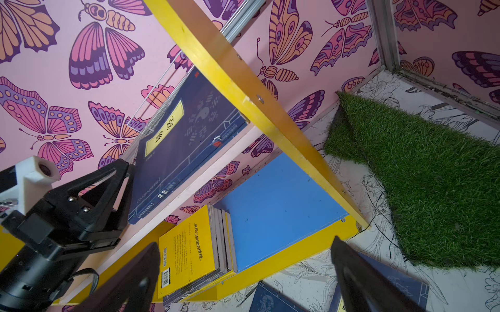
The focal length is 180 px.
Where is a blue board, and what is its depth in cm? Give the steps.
Position in the image: (280, 207)
Endpoints: (256, 172), (294, 243)
Size in the image = √((294 - 256)² + (243 - 172)²) = 81 px
Physical size ≈ 19.7 cm
Depth = focal length × physical size / size in the image = 180 × 19.7 / 81 = 43.8 cm
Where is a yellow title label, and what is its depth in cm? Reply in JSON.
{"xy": [177, 113], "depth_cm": 23.2}
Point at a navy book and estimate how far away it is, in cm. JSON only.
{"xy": [200, 122], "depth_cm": 18.4}
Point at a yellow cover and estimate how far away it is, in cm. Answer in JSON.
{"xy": [186, 250], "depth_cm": 44.5}
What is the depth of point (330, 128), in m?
0.560
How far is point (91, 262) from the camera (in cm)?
28.5
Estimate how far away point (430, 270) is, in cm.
31.5
